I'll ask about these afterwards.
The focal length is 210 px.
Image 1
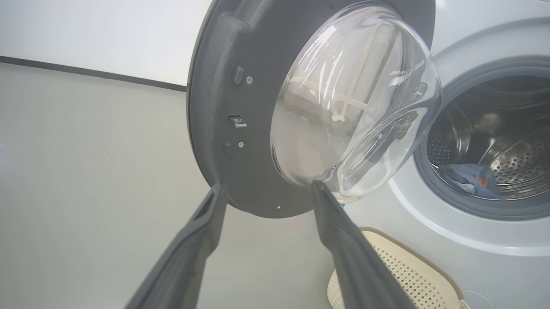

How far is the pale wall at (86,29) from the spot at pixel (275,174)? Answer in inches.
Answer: It comes to 63.1 inches.
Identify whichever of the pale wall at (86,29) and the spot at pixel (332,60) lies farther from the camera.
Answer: The pale wall at (86,29) is deeper.
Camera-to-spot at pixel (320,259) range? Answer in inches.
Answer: I'd say 24.1 inches.
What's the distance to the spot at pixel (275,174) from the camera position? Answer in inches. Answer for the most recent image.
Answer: 12.0 inches.
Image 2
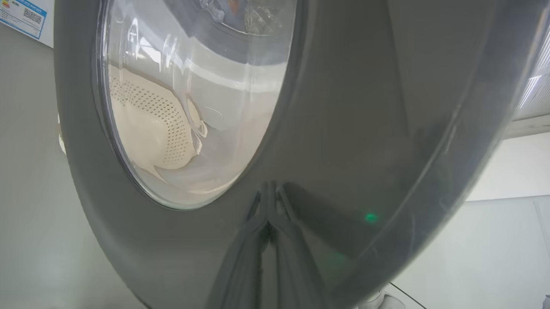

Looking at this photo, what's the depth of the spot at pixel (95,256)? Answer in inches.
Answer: Roughly 17.2 inches from the viewpoint.
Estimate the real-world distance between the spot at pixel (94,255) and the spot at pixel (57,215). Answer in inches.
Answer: Around 4.4 inches.
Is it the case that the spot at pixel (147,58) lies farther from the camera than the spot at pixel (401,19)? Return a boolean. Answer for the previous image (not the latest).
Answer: True
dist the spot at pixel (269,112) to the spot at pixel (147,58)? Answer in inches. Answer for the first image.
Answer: ~56.3 inches
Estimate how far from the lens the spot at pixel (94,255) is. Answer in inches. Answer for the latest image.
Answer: Close to 17.1 inches.
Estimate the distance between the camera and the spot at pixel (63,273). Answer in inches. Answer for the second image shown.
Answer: Roughly 15.2 inches from the viewpoint.
